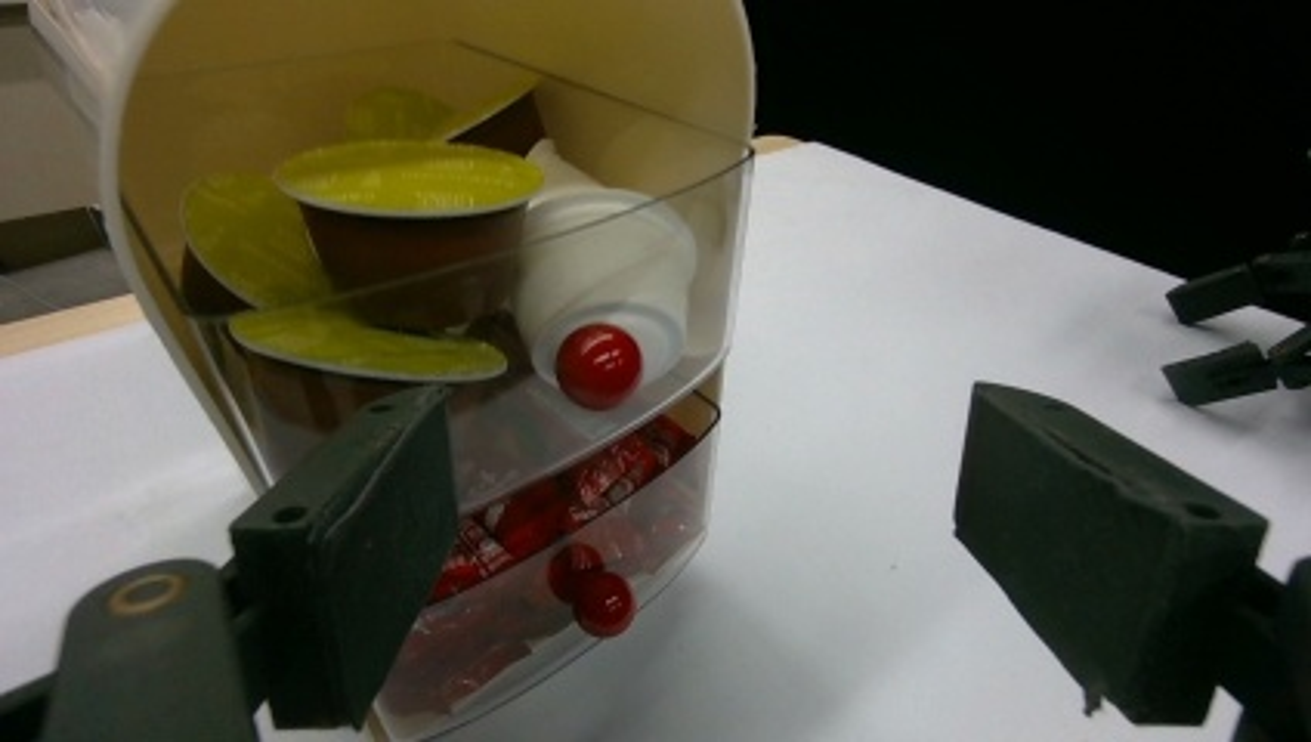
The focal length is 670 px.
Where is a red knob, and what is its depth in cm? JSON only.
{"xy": [598, 369], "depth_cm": 12.7}
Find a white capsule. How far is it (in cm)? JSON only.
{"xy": [610, 285], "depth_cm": 14.6}
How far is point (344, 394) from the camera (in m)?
0.115
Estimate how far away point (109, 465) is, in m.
0.296
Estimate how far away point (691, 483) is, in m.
0.212
